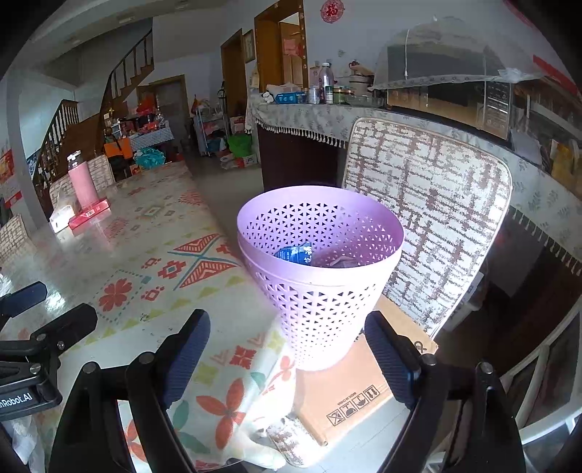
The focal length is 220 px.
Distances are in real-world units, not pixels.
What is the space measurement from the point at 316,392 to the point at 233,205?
191.9 centimetres

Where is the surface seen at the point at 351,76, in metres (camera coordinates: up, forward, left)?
(1.069, 1.017, -0.392)

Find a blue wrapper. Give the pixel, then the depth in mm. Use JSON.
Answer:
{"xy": [295, 253], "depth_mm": 398}

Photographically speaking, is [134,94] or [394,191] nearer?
[394,191]

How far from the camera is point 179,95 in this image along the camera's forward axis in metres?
3.552

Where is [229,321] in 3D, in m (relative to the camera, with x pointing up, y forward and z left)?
(-0.063, 0.187, 0.051)

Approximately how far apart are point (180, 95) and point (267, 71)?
2.800m

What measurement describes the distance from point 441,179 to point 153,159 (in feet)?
8.976

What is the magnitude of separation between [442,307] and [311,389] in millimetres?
338

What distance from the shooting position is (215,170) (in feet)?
9.789

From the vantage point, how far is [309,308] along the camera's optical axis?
226mm

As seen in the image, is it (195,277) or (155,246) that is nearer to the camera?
(195,277)

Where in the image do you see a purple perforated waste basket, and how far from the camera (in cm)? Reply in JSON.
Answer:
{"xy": [320, 269], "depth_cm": 18.8}

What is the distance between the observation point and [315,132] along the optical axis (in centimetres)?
105.4

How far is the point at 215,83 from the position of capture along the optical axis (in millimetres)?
3530

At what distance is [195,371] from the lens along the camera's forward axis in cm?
14.8

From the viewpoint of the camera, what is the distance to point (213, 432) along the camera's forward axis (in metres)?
0.109

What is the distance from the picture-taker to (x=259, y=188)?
7.589 ft

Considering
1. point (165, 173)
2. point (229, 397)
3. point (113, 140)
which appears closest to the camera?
point (229, 397)

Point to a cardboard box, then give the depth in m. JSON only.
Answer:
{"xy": [349, 386], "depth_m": 0.324}
